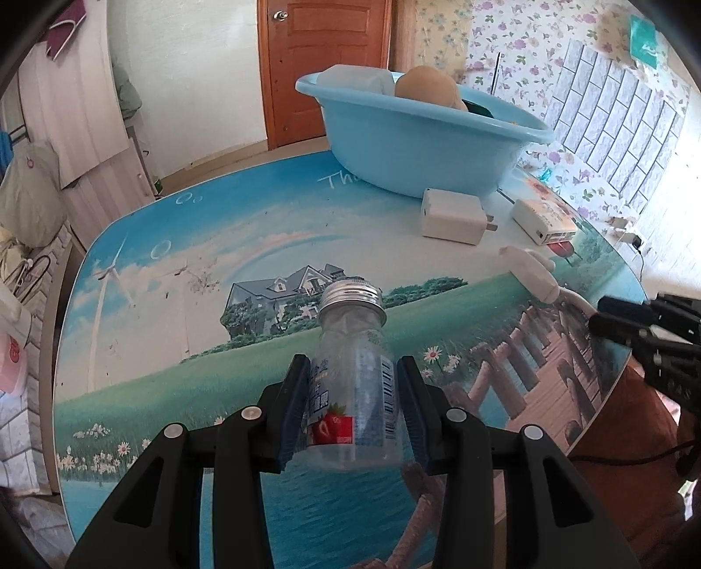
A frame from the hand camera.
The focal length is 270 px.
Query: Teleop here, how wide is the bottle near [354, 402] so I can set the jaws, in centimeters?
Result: Just about 3.3 cm.
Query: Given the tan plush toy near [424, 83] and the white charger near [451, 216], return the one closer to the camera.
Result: Going with the tan plush toy.
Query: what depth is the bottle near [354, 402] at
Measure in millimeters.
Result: Somewhere near 87 mm.
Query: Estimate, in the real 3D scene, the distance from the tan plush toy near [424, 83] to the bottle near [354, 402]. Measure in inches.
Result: They're about 7.0 in apart.
